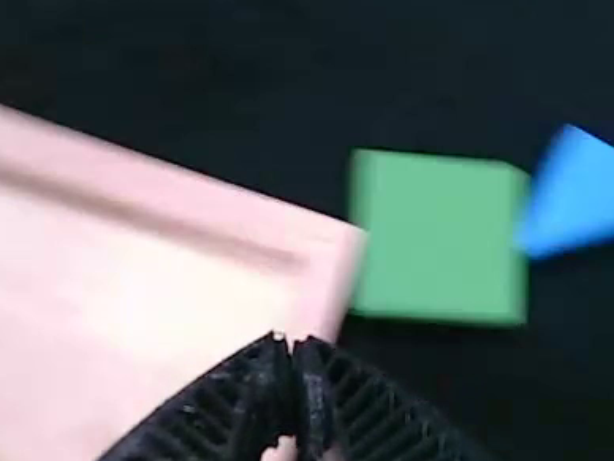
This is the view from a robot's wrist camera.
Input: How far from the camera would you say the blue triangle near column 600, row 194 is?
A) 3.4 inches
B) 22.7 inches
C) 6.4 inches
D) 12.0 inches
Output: C
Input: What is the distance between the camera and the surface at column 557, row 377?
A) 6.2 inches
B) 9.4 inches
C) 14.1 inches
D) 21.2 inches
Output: A
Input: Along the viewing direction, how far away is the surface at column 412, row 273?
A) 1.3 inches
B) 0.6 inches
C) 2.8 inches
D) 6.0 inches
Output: D
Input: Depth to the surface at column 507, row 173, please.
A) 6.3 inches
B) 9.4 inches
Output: A
